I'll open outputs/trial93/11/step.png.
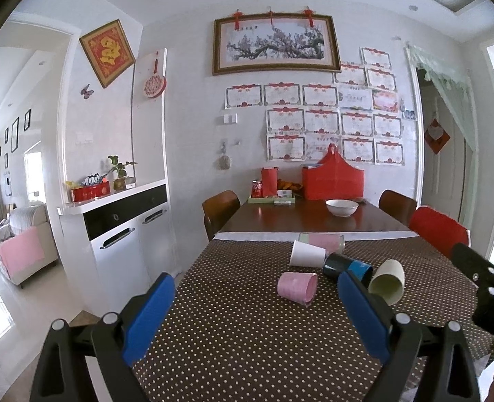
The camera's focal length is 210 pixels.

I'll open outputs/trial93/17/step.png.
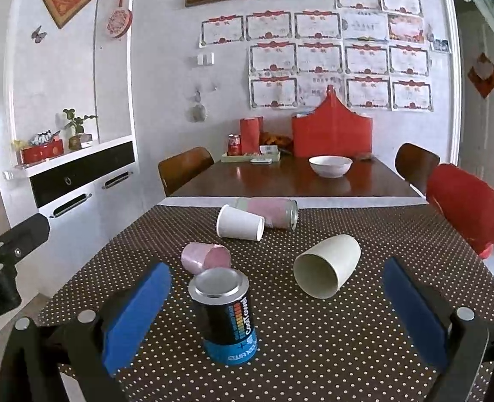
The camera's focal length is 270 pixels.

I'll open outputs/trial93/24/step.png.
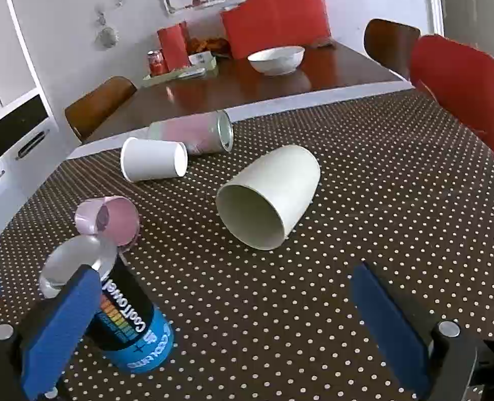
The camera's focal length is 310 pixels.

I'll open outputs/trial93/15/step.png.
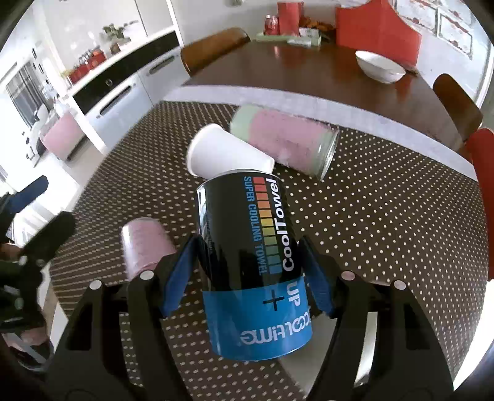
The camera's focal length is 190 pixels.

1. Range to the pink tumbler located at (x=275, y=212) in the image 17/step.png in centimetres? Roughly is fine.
58 centimetres
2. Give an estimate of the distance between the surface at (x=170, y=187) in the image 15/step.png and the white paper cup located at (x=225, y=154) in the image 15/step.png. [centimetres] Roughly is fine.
11 centimetres
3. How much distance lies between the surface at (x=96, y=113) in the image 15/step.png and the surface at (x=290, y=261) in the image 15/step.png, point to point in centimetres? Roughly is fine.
118 centimetres
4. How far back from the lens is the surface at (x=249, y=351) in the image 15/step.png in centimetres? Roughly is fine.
7 centimetres
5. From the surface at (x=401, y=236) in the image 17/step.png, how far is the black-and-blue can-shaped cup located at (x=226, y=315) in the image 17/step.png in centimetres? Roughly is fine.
44 centimetres
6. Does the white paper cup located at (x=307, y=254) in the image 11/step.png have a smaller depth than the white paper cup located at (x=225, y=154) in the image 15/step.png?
nope
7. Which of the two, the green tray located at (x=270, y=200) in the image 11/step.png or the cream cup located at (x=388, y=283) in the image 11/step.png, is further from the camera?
the green tray
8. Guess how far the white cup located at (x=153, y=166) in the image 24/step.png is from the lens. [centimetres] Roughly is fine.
45 centimetres
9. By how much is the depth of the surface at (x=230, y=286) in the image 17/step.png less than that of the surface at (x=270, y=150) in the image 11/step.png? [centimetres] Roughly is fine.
125 centimetres
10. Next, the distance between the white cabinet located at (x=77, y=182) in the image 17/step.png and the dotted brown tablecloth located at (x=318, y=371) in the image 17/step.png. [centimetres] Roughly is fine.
140 centimetres
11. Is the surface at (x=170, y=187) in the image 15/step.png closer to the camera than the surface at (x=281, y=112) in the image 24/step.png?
yep
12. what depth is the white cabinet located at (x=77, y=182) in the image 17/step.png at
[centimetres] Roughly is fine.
120 centimetres
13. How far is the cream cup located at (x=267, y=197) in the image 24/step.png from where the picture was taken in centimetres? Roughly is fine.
27 centimetres
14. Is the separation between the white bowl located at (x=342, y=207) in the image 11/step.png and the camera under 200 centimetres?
yep
